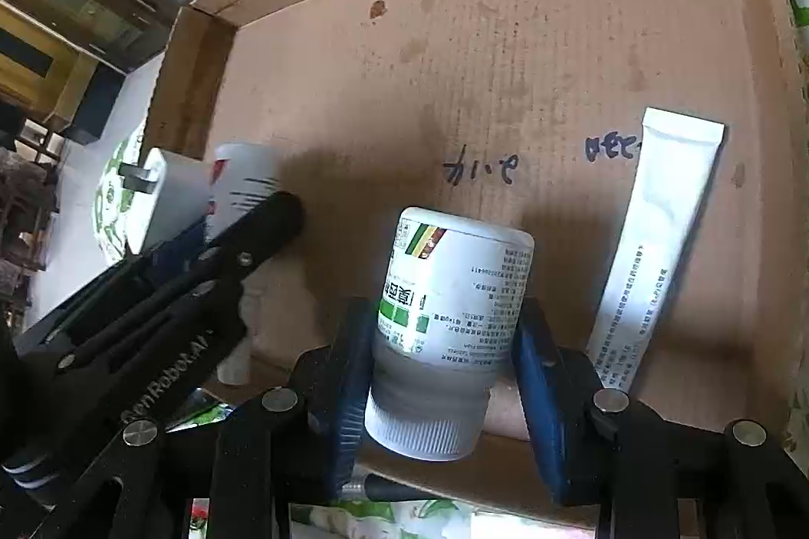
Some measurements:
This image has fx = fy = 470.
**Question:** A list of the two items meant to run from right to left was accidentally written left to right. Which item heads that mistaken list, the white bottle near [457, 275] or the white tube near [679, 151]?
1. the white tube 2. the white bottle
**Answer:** 2.

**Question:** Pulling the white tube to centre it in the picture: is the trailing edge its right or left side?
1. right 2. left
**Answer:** 1.

